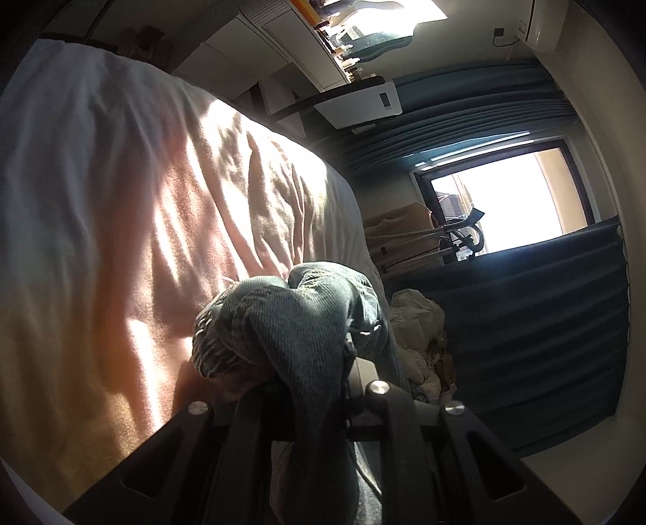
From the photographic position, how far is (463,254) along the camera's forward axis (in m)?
1.36

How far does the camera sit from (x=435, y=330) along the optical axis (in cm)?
121.1

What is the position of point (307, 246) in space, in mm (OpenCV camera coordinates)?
(-21, -41, 338)

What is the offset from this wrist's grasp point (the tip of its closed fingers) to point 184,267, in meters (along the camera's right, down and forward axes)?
(-0.100, -0.041, 0.029)

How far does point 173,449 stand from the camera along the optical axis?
1.90 inches

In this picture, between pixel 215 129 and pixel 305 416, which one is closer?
pixel 305 416

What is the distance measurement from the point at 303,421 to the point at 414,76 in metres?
1.95

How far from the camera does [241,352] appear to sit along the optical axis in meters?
0.09

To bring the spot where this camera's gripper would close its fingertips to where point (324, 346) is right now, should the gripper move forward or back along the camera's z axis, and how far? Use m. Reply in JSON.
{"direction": "back", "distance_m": 0.042}

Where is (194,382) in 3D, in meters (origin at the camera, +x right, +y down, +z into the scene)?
(-0.090, 0.075, 0.147)

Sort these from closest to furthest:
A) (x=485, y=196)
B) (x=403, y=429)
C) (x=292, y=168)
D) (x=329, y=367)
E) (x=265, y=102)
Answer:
(x=403, y=429) < (x=329, y=367) < (x=292, y=168) < (x=265, y=102) < (x=485, y=196)

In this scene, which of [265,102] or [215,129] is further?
[265,102]

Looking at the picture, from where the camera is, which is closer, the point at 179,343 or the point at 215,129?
the point at 179,343

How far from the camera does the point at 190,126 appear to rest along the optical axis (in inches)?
6.81

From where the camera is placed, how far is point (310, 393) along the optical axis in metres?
0.08

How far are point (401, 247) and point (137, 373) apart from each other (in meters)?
1.40

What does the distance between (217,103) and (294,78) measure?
3.136 feet

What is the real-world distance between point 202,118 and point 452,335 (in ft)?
5.26

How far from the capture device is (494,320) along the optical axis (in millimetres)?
1250

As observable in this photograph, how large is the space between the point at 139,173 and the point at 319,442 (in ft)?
0.62

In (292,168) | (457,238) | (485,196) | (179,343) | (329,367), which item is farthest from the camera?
(485,196)

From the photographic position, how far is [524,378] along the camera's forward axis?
1152mm

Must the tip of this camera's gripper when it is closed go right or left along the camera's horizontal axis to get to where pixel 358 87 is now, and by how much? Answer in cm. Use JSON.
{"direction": "right", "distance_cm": 13.4}

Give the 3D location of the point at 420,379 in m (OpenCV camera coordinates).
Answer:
(0.456, 0.480, 1.020)

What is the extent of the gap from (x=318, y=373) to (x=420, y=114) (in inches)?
68.53

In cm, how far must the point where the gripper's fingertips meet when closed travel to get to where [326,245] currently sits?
26.7

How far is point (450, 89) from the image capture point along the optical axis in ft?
3.75
